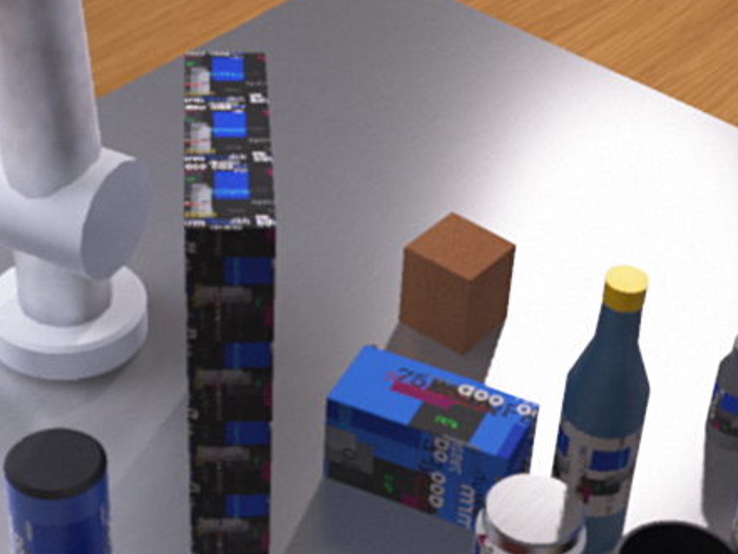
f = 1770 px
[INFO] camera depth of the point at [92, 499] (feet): 3.8
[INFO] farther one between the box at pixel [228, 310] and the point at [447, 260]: point at [447, 260]
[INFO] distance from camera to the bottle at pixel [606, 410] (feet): 3.9
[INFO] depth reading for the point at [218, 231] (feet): 3.5
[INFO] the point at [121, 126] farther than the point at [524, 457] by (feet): 1.3
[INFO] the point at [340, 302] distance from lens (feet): 4.9
